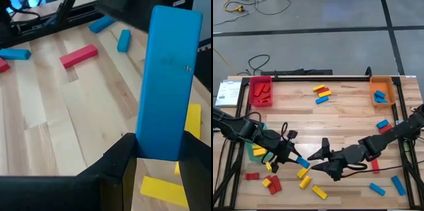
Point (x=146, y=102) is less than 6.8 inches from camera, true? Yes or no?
Yes.
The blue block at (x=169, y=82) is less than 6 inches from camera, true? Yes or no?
Yes.
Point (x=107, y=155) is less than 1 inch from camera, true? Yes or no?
No.
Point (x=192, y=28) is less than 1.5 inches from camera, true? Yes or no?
No.
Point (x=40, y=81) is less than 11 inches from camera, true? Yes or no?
No.
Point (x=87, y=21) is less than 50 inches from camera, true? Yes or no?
Yes.
